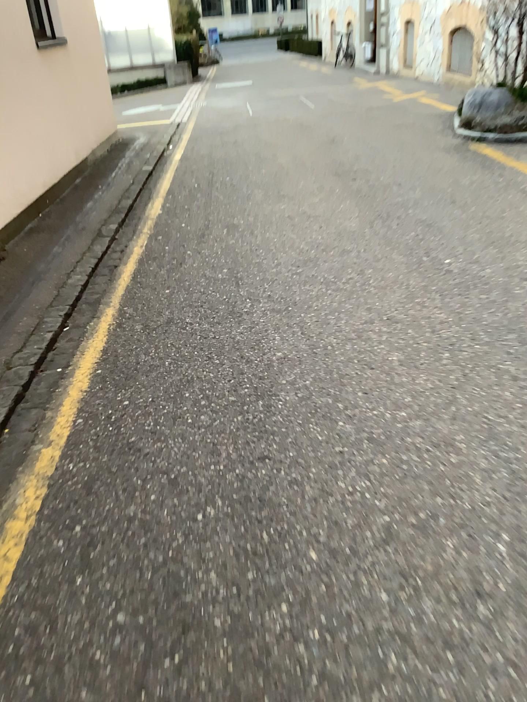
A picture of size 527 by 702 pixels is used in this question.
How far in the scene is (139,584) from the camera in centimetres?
159

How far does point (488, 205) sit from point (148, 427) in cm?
326

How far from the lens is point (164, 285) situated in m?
3.56

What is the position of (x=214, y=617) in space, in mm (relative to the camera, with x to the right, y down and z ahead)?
(-121, 687, 1469)

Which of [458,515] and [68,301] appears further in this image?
[68,301]

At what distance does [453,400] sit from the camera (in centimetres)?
218

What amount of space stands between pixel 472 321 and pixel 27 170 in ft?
12.3

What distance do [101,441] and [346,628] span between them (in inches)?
45.8

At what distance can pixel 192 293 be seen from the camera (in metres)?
3.39

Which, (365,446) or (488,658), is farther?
(365,446)

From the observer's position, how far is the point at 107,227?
4.72 metres

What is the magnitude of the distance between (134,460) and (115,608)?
611 millimetres

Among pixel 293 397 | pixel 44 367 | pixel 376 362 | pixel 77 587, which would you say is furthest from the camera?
pixel 44 367

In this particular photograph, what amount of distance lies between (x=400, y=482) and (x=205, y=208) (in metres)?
3.59

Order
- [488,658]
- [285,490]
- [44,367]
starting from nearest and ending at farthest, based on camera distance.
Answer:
[488,658] < [285,490] < [44,367]

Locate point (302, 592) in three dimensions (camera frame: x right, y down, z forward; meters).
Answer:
(0.10, 0.64, 1.50)

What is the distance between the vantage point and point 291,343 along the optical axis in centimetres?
272

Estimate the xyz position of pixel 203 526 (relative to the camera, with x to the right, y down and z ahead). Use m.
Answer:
(-0.18, 0.55, 1.75)

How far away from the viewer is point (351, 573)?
1540 mm

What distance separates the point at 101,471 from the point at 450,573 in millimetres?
1169

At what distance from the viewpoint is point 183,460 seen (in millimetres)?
2033

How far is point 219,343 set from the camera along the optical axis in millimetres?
2797

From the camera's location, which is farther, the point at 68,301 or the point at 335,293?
the point at 68,301
